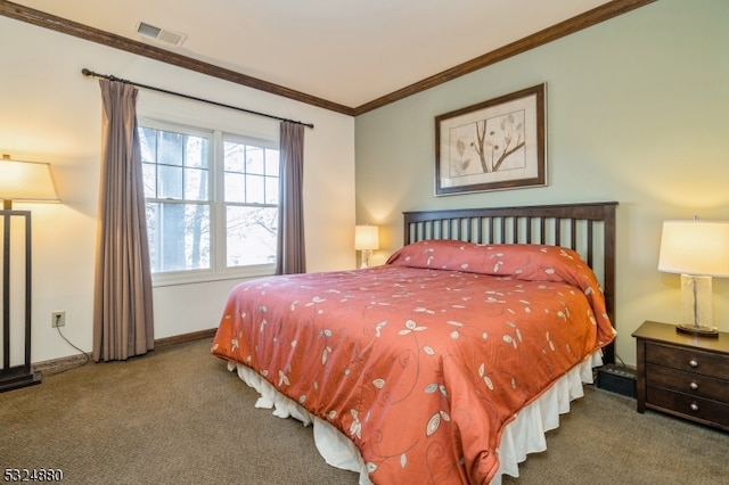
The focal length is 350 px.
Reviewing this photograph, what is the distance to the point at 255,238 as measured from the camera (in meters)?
3.87

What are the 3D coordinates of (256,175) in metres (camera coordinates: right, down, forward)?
(-1.19, -0.74, 3.87)

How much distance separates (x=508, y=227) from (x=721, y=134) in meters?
1.41

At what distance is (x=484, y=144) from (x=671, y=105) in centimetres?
130

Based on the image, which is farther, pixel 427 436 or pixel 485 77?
pixel 485 77

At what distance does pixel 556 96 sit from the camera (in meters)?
2.79

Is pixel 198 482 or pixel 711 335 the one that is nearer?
pixel 198 482

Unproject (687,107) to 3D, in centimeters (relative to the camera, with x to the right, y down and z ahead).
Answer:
(204, -85, 221)

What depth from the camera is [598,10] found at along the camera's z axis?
8.22ft

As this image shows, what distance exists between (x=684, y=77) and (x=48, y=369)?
4.81 metres

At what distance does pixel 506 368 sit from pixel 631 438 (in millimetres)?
973

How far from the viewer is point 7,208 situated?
234 cm

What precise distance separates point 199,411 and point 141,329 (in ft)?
4.20

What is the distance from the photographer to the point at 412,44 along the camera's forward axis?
3.03 meters

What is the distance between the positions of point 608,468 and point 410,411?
1.06m

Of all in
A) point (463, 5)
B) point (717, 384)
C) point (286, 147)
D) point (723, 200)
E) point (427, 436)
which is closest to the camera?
point (427, 436)

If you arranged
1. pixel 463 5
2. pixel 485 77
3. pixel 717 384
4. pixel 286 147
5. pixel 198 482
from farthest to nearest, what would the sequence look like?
1. pixel 286 147
2. pixel 485 77
3. pixel 463 5
4. pixel 717 384
5. pixel 198 482

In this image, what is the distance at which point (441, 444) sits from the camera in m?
1.10

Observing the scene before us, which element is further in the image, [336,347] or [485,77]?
[485,77]

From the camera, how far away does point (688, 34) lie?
220 centimetres

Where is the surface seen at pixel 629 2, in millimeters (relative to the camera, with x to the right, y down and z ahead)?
(1808, -1637, 2393)

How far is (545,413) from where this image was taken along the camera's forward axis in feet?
5.79

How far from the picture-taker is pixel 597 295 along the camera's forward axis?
2.25 metres
